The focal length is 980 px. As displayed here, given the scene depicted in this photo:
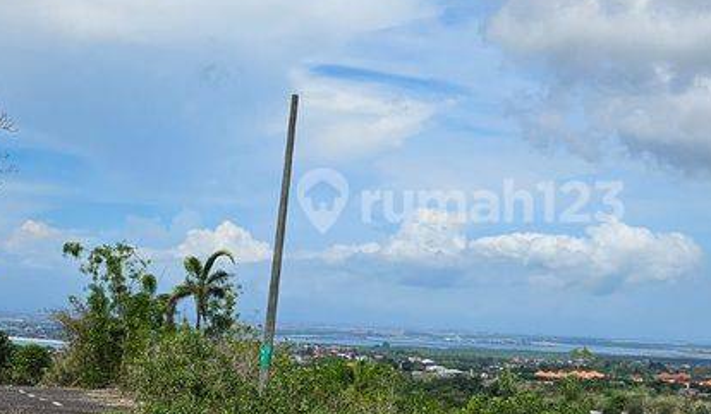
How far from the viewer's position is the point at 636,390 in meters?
37.2

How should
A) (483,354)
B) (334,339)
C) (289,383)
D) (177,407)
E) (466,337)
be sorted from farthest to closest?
(466,337)
(483,354)
(334,339)
(289,383)
(177,407)

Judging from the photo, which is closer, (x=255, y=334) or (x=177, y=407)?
(x=177, y=407)

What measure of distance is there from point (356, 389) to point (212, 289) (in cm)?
1839

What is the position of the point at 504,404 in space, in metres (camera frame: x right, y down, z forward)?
(2.40, 3.19, 15.67)

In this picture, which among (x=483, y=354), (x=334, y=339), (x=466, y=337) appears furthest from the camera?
(x=466, y=337)

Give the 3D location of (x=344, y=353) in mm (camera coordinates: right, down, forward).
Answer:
(-227, 3187, 21559)

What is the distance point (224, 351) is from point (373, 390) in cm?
247

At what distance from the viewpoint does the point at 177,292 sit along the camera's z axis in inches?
1336

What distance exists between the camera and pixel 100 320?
109ft

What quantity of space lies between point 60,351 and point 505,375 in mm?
22211

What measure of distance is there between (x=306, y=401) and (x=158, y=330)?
13.5 meters

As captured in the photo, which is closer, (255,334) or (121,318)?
(255,334)

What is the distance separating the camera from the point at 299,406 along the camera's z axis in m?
14.7

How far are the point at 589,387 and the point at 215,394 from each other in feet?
23.2

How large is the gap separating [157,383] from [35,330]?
23914mm

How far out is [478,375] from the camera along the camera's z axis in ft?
84.4

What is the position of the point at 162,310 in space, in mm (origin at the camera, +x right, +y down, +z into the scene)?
(-6405, 3445, 33681)

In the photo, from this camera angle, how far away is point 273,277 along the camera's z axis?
56.9ft

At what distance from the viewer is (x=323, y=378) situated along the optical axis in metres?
16.5

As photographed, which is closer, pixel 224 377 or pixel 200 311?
pixel 224 377

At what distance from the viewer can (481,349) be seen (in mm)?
54202

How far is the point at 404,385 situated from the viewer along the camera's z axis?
16978mm
